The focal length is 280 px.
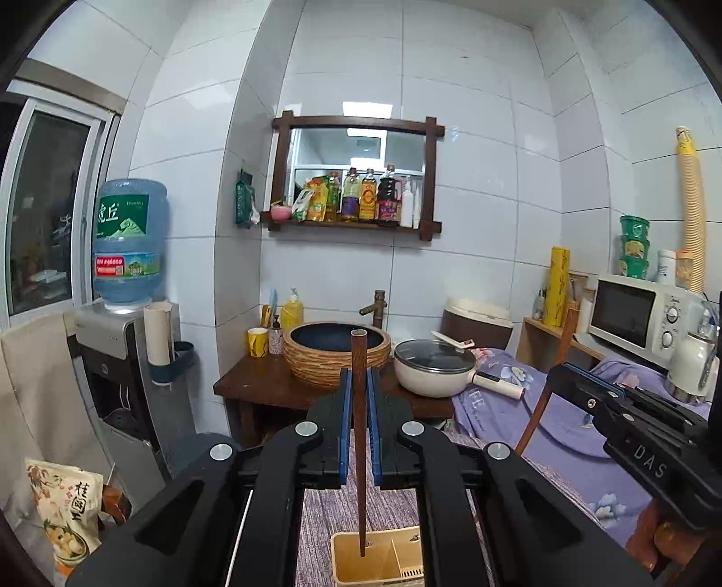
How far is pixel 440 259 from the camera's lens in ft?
3.856

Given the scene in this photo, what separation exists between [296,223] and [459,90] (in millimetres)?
1053

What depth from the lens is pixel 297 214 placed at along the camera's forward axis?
3.485 feet

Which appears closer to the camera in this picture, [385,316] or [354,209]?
[354,209]

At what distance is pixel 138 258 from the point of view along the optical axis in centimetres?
61.7

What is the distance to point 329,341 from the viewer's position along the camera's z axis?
108.8 cm

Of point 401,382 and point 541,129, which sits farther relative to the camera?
point 541,129

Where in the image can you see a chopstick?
(359, 434)

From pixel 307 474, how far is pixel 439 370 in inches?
30.89

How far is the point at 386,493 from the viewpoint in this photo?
449mm

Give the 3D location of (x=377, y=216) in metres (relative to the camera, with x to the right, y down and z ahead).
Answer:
(0.064, -0.345, 1.052)

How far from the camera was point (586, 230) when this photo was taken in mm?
924

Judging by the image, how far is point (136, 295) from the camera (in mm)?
647

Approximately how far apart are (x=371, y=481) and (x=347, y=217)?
92.1 centimetres

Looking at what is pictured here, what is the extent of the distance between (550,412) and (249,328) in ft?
3.859

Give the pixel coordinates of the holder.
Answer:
(343,560)

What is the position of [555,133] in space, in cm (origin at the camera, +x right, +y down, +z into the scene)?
(107.4, -93.5, 102.2)

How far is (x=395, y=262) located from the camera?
3.875 ft
